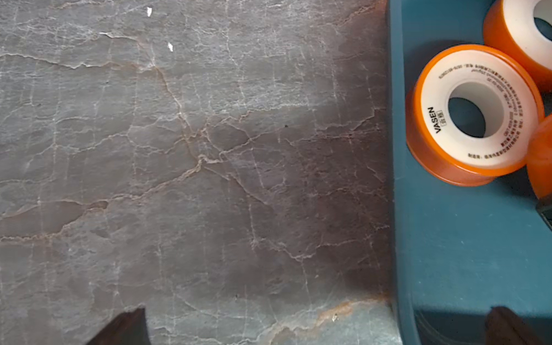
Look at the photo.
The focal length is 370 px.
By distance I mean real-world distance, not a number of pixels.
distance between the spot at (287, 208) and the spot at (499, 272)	12 cm
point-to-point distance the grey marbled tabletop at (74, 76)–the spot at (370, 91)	18 cm
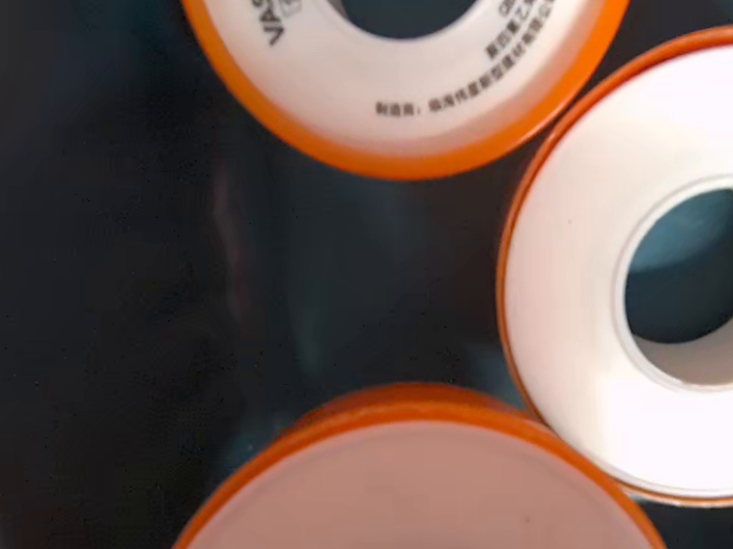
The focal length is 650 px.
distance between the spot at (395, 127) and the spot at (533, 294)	3 cm
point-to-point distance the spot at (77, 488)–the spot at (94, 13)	7 cm
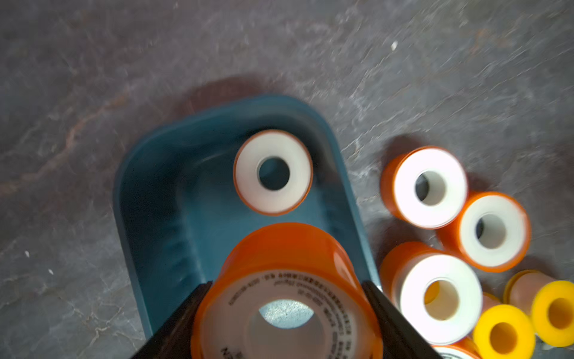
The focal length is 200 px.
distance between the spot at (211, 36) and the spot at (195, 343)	25 cm
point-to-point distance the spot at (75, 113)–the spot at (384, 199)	33 cm
